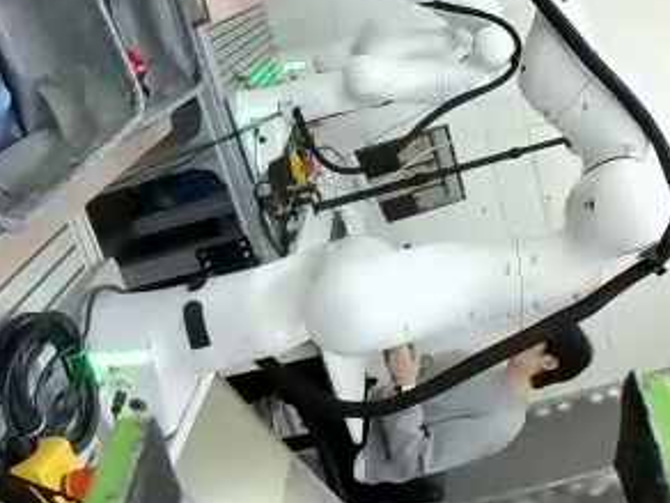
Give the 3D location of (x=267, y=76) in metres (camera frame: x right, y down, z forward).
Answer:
(-0.215, -0.546, 2.574)

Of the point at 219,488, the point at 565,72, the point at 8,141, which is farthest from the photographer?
the point at 219,488

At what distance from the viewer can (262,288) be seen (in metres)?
0.962

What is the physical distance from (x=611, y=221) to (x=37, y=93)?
597 mm

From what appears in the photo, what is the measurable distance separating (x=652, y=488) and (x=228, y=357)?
87.5cm

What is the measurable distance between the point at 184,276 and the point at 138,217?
17.89 inches

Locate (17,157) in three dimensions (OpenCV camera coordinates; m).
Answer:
(-0.254, -0.072, 0.629)

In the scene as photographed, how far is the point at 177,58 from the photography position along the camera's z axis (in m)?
1.007

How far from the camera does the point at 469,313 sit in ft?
2.953

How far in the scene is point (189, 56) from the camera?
1006mm

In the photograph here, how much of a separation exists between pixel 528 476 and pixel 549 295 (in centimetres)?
274.3

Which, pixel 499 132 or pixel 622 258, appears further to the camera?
pixel 499 132

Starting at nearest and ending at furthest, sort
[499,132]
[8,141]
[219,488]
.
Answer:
1. [8,141]
2. [219,488]
3. [499,132]

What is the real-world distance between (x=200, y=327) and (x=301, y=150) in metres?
1.384

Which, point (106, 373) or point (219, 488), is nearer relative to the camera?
point (106, 373)

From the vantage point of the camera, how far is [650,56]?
9.991ft

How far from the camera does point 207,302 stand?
96.6 centimetres

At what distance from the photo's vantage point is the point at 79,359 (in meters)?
0.918

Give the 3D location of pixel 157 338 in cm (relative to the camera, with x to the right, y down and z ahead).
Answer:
(-20.8, 10.3, 95.7)

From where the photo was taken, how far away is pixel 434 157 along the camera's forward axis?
2.751 metres

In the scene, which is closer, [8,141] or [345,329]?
[8,141]

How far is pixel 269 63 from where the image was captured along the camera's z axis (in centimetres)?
255.9

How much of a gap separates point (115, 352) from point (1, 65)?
0.399 metres
